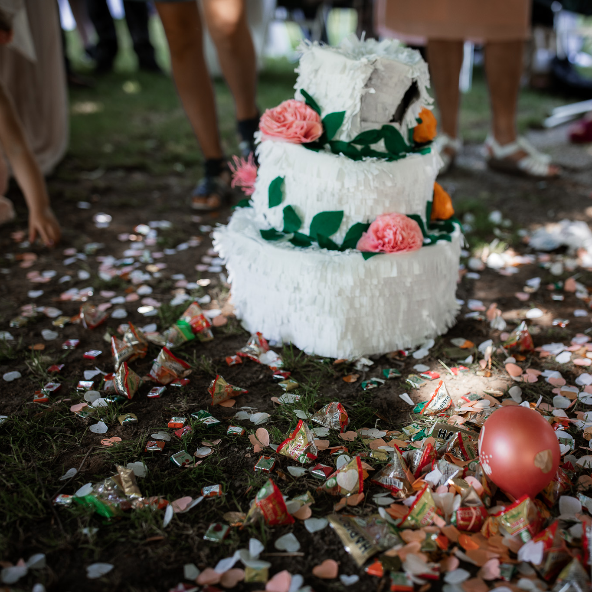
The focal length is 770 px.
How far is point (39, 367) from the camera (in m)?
1.092
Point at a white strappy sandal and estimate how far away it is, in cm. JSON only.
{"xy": [523, 164], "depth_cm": 200.4}
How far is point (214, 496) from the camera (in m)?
0.881
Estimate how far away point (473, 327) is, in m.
1.239
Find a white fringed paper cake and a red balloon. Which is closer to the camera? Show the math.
White fringed paper cake: at (341, 206), depth ~ 108.1 cm
Red balloon: at (518, 451), depth ~ 85.6 cm
Depths: 85.6 < 108.1
Closer to the camera: red balloon
